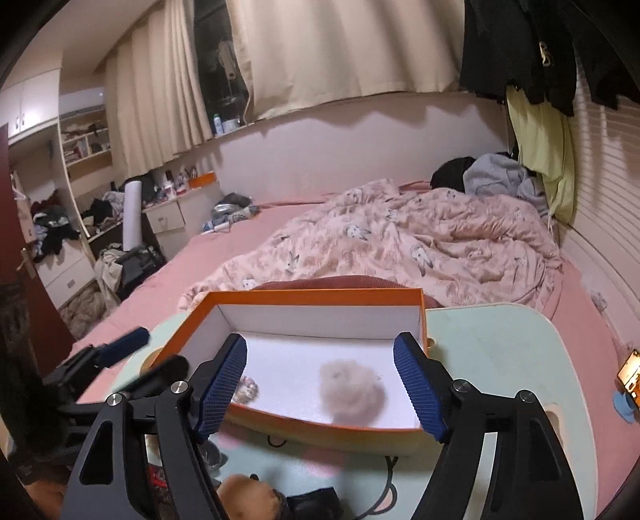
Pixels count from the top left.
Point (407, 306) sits 22.2 centimeters from the camera.
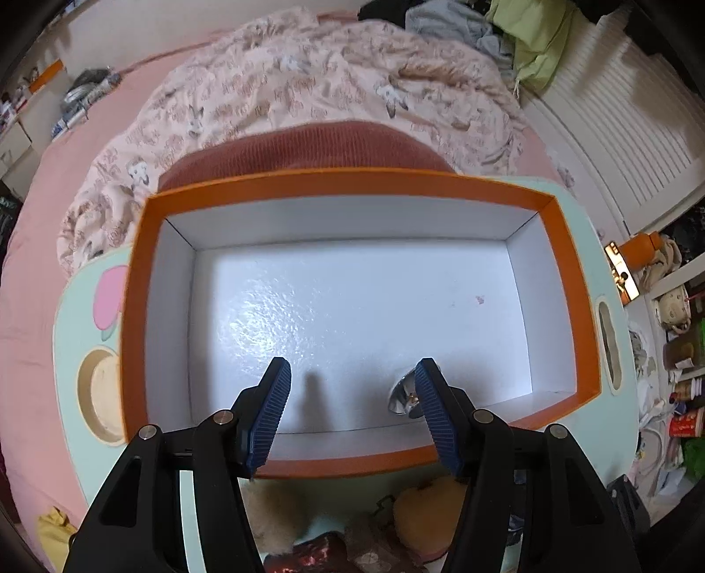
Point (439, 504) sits 11.5 centimeters from the camera.
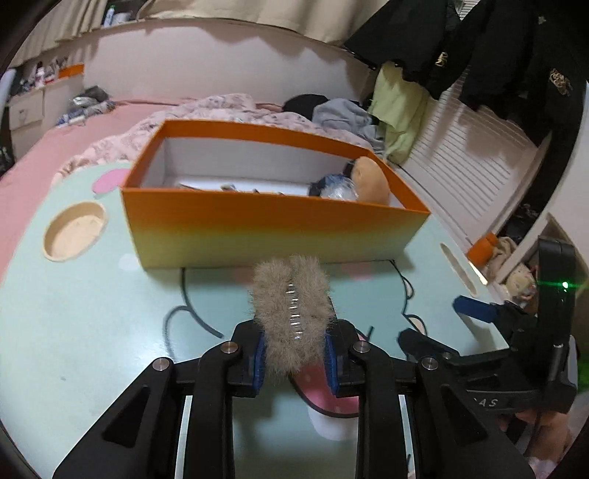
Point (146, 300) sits 12.5 centimeters from the camera.
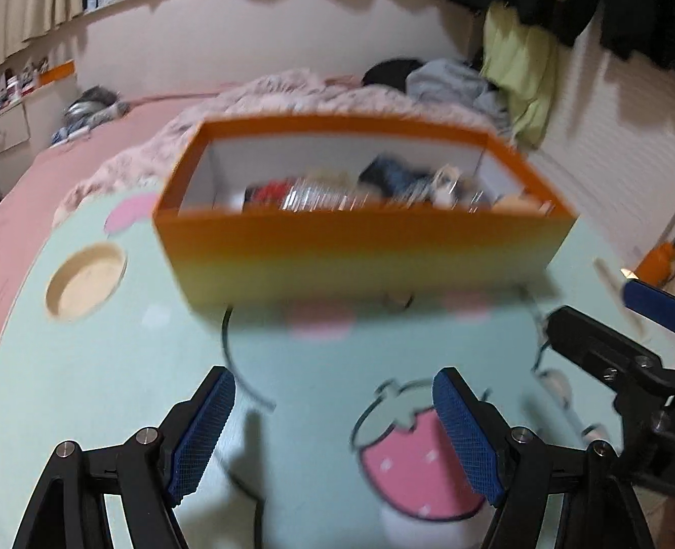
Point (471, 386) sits 14.4 centimeters from the camera.
